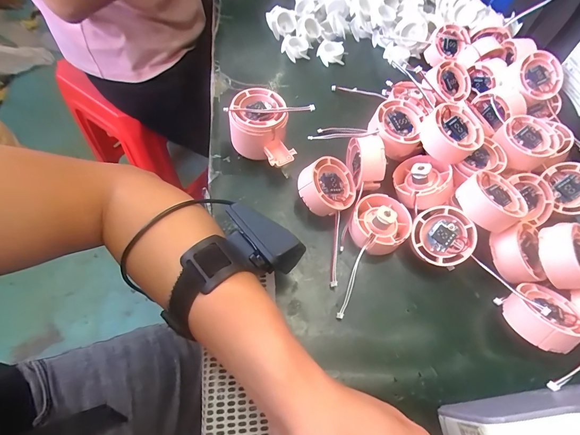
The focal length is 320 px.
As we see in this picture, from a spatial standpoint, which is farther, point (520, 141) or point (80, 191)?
point (520, 141)

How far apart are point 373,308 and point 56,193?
0.27 m

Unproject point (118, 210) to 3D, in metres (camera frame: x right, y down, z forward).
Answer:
(-0.133, -0.005, 0.247)

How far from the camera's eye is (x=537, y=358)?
0.882 feet

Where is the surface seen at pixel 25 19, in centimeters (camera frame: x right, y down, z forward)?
(-107.7, -80.6, 130.2)

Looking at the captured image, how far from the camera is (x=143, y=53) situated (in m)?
0.55

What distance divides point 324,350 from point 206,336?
102 mm

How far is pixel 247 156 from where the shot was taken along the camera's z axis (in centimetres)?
34.7

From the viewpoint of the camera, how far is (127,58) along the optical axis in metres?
0.54

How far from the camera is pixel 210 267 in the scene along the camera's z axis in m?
0.22

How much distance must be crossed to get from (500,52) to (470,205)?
10.07 inches

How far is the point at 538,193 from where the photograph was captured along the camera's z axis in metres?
0.31

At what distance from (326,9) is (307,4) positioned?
29mm

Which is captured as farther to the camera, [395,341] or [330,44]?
[330,44]

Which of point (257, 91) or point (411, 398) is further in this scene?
point (257, 91)

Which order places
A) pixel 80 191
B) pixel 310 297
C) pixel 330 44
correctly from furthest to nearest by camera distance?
pixel 330 44
pixel 310 297
pixel 80 191

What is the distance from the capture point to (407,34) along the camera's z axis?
0.43 meters

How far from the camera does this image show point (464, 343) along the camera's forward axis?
272mm

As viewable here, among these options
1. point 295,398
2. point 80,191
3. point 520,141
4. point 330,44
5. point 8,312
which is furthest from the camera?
point 8,312

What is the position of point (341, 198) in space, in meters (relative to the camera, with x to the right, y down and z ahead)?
(0.050, -0.019, 0.311)

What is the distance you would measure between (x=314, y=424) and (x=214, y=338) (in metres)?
0.08

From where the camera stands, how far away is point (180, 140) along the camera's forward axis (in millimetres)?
776

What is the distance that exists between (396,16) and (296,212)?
32.2 cm
